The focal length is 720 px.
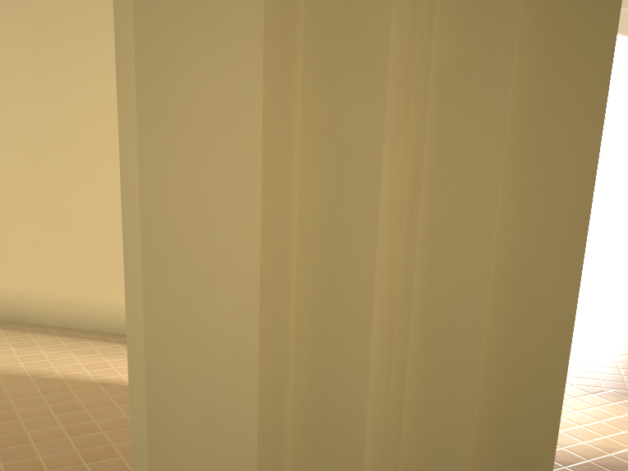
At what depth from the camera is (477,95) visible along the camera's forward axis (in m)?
2.84

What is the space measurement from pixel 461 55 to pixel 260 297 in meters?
1.39

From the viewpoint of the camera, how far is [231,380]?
2.01m

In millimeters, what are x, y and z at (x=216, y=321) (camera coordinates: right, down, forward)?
(-272, 239, 2000)

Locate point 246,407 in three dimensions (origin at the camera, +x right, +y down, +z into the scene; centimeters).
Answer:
(-19, 49, 201)

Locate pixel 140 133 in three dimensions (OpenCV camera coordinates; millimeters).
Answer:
(-459, -264, 1993)

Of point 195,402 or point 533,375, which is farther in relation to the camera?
point 533,375

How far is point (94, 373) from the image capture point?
794 centimetres

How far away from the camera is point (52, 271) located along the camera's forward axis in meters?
9.78

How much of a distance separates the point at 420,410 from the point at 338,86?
1.49 m

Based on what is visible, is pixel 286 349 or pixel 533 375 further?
pixel 533 375

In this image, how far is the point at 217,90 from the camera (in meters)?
1.93

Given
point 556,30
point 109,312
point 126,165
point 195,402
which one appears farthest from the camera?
point 109,312

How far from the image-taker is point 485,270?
2893 millimetres

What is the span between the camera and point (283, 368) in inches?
87.9

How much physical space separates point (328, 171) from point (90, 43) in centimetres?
780

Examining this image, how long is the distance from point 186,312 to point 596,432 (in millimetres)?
5865

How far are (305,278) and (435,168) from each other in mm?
885

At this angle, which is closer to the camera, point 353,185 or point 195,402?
point 195,402

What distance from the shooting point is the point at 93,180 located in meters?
9.45

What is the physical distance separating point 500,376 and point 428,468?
1.04m

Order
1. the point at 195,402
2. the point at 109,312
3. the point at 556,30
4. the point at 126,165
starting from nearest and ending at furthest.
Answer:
the point at 195,402 < the point at 126,165 < the point at 556,30 < the point at 109,312

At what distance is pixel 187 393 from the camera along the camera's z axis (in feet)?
6.73
